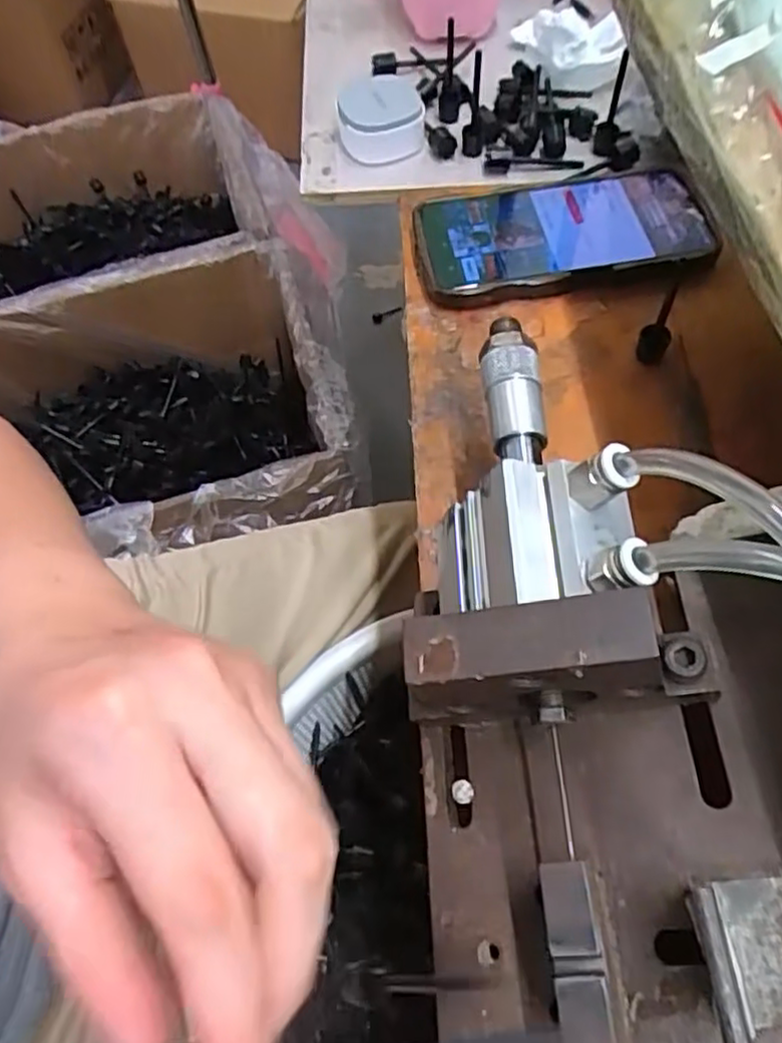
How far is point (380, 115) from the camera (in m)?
0.43
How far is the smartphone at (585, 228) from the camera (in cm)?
39.5
